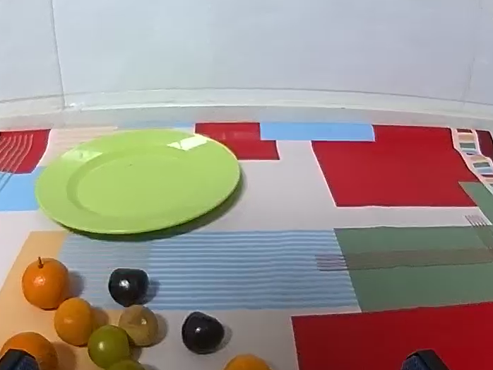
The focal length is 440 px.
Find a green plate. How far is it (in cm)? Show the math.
Location: (145, 180)
Edges: (35, 194), (239, 168)
Apparent size = √((239 − 35)² + (194 − 168)²) = 206 px
Real size ≈ 21.8 cm
Distance from the camera = focal length × real size / apparent size = 440 × 21.8 / 206 = 46.6 cm
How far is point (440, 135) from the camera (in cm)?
55.4
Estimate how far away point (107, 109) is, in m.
0.564
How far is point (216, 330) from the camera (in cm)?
27.9
